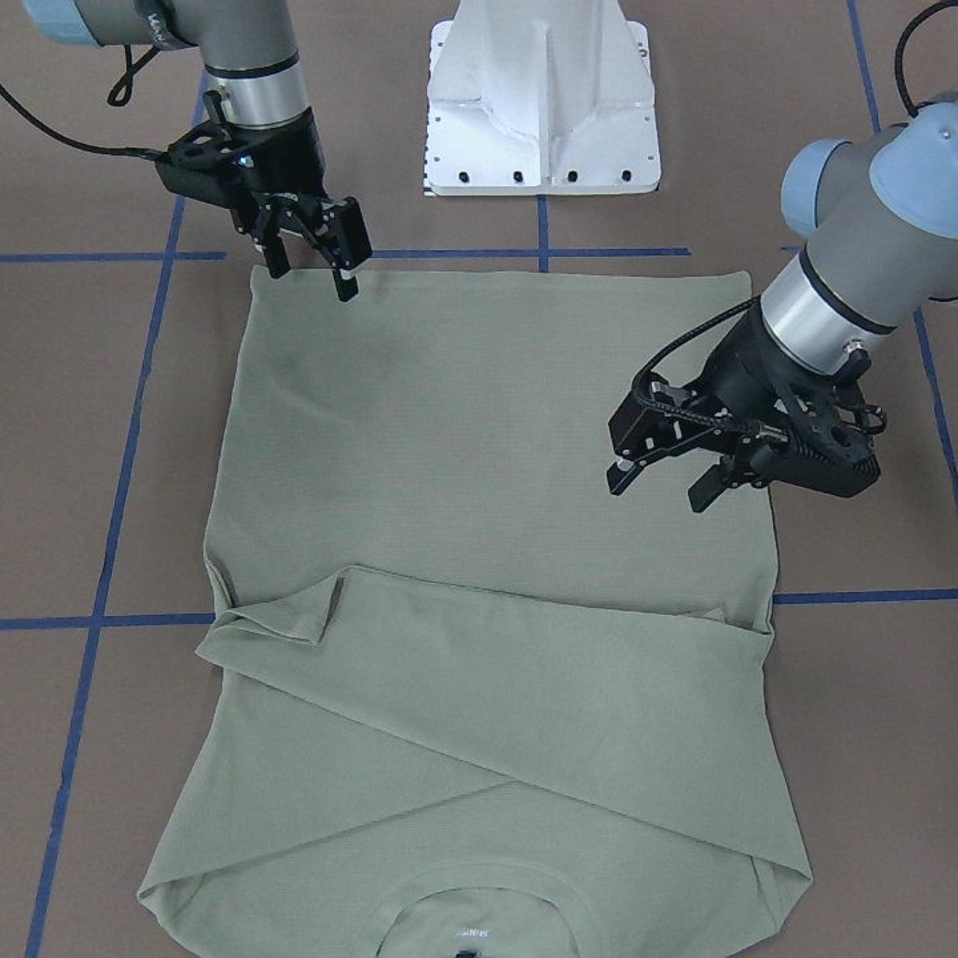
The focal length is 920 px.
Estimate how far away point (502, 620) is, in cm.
81.7
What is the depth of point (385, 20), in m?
1.131
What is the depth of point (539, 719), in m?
0.784
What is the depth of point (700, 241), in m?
1.016
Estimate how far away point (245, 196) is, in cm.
86.3
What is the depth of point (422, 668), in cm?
80.0
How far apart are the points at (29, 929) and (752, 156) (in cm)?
101.5
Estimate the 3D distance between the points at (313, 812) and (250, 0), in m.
0.637
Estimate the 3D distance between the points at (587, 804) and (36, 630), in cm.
50.7
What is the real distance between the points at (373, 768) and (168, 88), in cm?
82.8
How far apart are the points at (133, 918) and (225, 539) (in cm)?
31.5
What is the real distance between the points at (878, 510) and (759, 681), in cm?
21.5
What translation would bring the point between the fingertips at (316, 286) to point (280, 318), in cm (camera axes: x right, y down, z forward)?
-4.7, 2.6, 3.0
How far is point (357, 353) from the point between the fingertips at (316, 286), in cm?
7.5
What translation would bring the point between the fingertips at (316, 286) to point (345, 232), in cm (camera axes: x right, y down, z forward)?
5.5, -3.0, -8.8
